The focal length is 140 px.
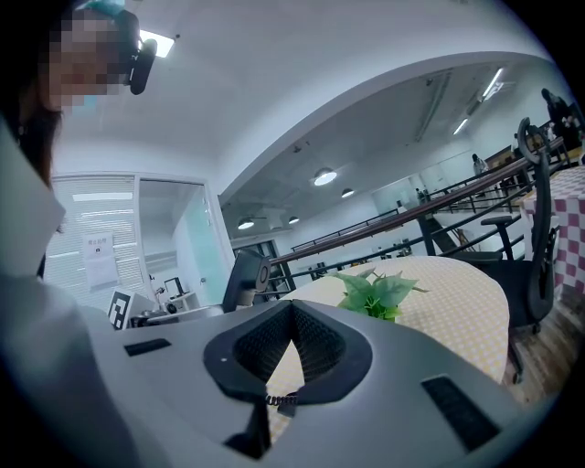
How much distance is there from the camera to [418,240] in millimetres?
828

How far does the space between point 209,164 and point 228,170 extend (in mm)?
478

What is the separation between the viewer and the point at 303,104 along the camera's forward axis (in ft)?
3.588

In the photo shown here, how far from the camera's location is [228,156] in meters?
1.804

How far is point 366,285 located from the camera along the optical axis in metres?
0.254

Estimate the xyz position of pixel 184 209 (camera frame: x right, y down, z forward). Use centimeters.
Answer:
(-148.8, -31.5, 161.0)

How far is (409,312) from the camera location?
11.51 inches

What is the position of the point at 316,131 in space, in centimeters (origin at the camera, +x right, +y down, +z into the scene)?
(55.3, -227.9, 266.9)

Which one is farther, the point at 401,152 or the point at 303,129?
the point at 401,152

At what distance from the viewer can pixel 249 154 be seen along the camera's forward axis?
153.1 centimetres

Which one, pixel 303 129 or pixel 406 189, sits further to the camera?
pixel 406 189

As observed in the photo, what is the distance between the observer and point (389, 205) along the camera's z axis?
5053 millimetres

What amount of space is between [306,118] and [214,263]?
6.651 feet

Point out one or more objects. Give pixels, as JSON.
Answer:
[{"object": "thin black coiled cord", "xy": [277, 399]}]

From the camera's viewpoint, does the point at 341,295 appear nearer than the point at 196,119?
Yes

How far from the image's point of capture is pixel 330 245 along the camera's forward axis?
1.176 metres

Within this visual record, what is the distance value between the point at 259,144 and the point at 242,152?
31.6cm

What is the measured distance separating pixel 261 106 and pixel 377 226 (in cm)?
196.8
